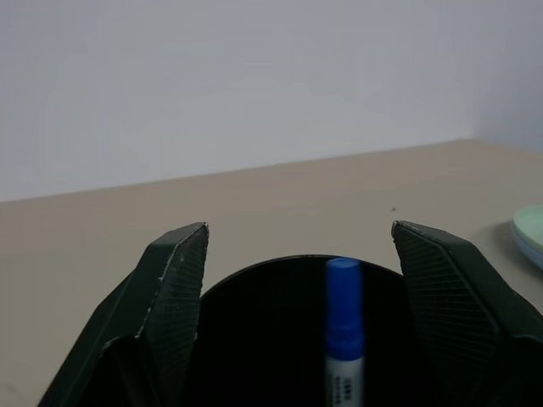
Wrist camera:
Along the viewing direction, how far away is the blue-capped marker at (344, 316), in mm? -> The depth is 142 millimeters.
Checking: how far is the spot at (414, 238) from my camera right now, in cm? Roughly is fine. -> The spot at (414, 238) sits about 9 centimeters away.
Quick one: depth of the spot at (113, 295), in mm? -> 64 millimeters, roughly.
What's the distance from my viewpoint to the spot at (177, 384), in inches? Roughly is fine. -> The camera is 3 inches from the spot at (177, 384).
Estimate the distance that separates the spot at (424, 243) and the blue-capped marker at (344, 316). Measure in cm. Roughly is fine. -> I get 7 centimeters.
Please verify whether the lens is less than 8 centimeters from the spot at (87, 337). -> yep
